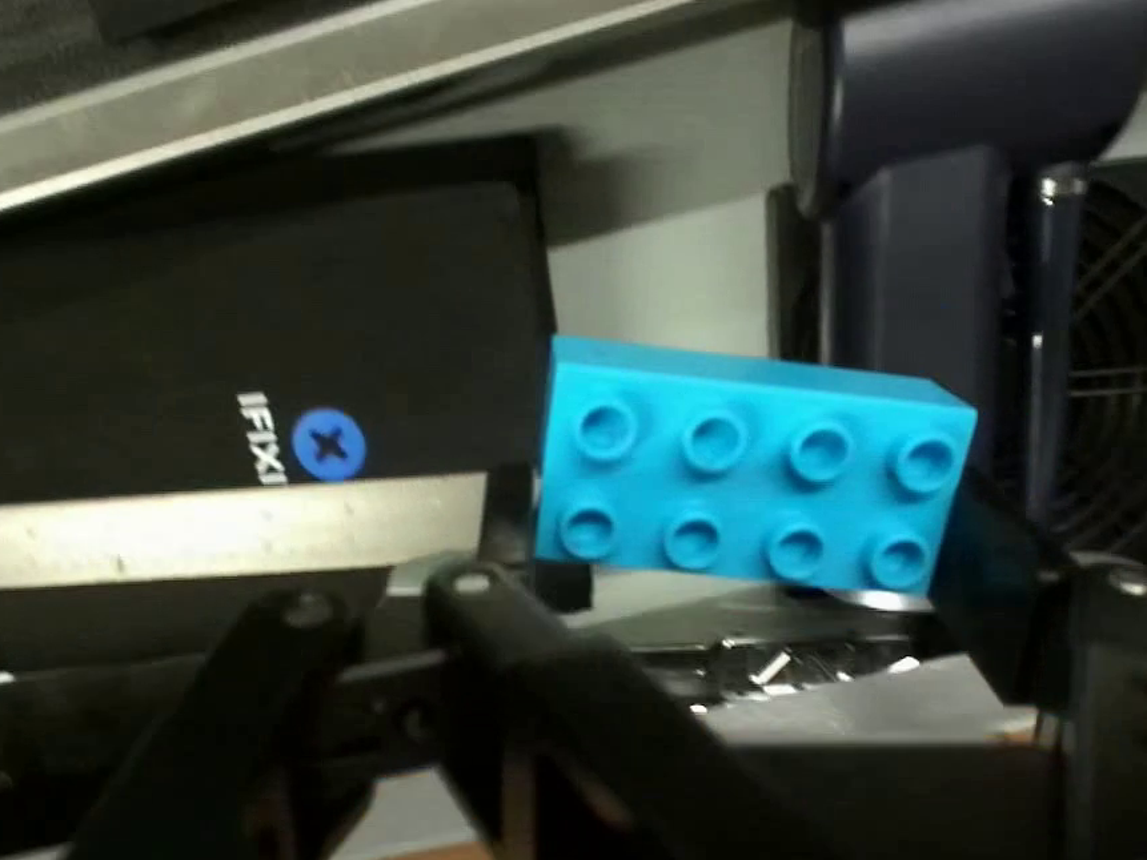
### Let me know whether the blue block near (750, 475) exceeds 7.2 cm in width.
No.

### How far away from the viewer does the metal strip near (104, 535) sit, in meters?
0.32 m.

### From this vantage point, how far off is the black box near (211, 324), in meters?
0.30 m.

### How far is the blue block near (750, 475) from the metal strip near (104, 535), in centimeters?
24 cm.

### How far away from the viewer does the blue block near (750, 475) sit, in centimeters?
15 cm.

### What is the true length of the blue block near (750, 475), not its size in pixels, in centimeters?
7 cm.

